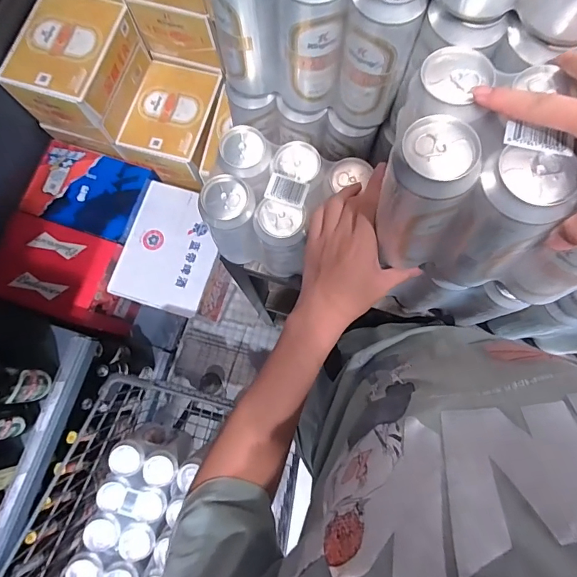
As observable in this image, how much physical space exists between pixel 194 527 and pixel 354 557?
178 millimetres

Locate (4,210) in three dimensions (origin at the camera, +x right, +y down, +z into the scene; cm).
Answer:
(-79.9, -22.4, 117.8)

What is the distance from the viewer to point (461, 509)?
208mm

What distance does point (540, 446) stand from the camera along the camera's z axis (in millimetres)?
233

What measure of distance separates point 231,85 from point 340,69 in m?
0.143

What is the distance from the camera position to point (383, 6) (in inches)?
12.45

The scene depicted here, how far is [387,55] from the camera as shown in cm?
35.6

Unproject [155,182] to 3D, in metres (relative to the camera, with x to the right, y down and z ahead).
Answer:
(-0.386, -0.308, 1.194)

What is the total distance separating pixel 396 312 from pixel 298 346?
251mm

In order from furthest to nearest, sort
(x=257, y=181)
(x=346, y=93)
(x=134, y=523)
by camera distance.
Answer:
(x=134, y=523) > (x=257, y=181) > (x=346, y=93)

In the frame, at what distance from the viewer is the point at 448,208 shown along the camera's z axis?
0.302m

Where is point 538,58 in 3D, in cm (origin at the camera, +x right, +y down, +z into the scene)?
(19.9, -18.4, 31.3)

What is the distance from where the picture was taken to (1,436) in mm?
802

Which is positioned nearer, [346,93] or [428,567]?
[428,567]

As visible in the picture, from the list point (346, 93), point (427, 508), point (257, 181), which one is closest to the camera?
point (427, 508)

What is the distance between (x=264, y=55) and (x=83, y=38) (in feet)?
2.631

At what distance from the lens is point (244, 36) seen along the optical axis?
390mm

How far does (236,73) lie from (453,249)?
0.298m

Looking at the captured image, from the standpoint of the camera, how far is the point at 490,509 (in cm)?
20.3

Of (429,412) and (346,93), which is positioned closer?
(429,412)

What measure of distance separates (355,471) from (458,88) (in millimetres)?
281

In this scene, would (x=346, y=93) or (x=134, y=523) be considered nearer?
(x=346, y=93)

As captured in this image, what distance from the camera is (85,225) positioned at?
114.1 centimetres
